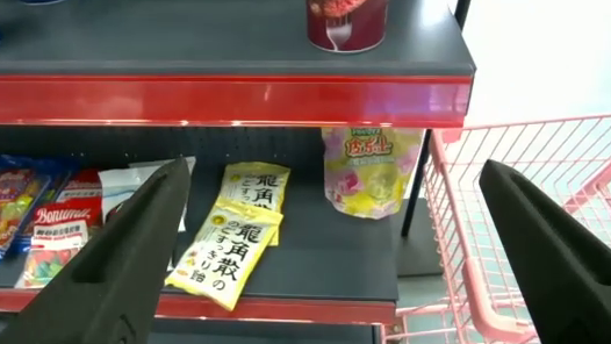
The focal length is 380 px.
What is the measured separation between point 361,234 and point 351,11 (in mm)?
481

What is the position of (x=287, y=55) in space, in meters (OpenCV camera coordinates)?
(-0.015, -0.093, 0.310)

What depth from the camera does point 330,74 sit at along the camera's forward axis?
0.973 feet

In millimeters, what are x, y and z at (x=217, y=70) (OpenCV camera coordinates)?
(-69, -79, 302)

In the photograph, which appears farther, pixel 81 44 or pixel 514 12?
pixel 514 12

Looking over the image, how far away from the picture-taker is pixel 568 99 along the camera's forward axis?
5.966 feet

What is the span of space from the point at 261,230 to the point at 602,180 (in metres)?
0.607

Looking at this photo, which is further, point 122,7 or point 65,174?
point 65,174

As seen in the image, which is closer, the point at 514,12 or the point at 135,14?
the point at 135,14

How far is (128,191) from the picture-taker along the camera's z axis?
2.326 ft

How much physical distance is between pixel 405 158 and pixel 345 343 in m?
0.528

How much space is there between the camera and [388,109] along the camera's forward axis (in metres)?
0.302

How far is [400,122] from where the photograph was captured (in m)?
0.306

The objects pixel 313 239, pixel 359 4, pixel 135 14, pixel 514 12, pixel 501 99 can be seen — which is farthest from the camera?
pixel 514 12

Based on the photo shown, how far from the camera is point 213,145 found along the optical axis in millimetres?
783

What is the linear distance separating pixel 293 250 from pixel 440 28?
1.495 feet

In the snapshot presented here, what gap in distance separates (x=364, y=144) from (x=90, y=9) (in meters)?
0.427

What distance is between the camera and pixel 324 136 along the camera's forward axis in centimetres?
67.1

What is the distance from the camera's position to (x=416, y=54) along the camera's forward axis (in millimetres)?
303

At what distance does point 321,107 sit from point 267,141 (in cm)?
47.3

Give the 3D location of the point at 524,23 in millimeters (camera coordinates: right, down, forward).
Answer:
(1290, -872, 2284)

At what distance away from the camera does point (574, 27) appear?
2.247m

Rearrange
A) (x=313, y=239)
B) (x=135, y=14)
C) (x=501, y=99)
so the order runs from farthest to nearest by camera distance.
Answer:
(x=501, y=99), (x=313, y=239), (x=135, y=14)
